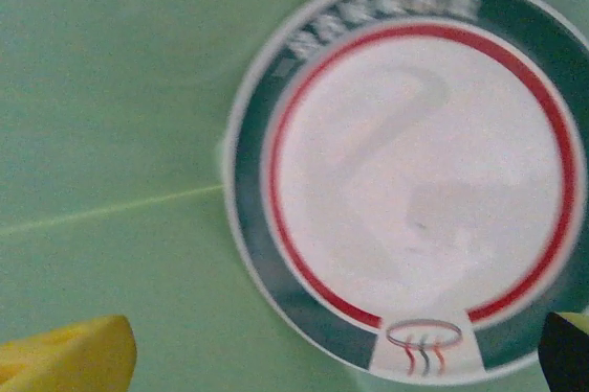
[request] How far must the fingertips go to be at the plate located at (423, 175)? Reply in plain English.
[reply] 4.4 in from the fingertips.
